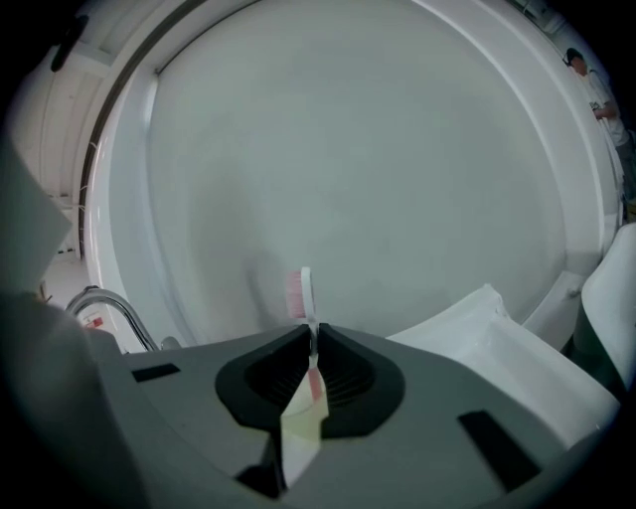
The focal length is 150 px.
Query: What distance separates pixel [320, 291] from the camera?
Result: Somewhere near 30.1 cm.
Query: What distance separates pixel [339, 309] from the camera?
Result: Somewhere near 29.9 cm.
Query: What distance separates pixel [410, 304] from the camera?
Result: Somewhere near 27.4 cm.
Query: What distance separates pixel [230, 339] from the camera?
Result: Somewhere near 36.2 cm.
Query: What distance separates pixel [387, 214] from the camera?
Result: Somewhere near 26.2 cm.
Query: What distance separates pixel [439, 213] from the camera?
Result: Somewhere near 24.4 cm.
